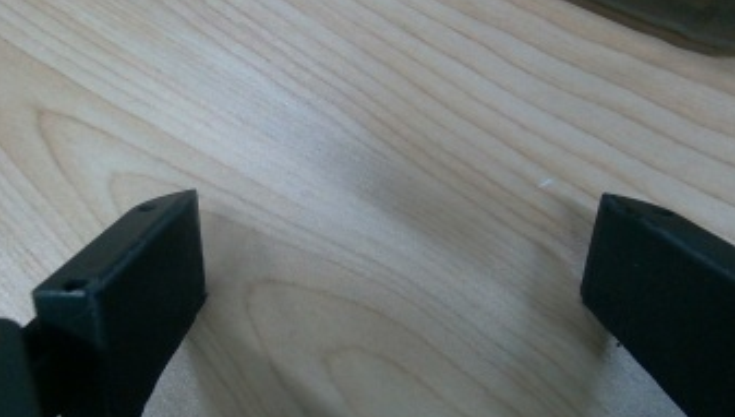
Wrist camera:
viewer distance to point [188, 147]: 11.6 cm.
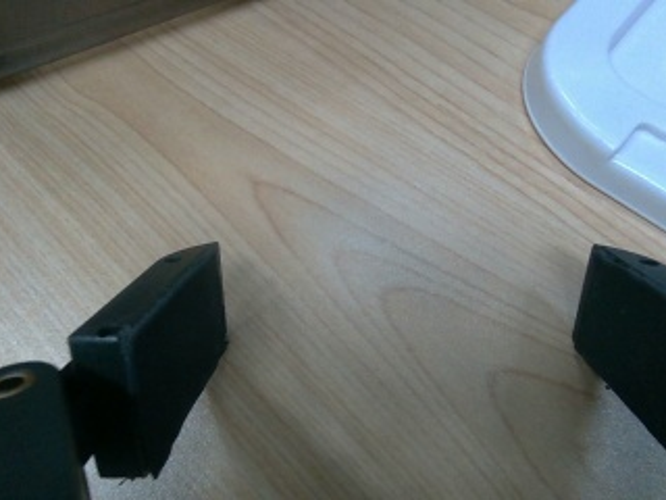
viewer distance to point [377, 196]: 11.9 cm.
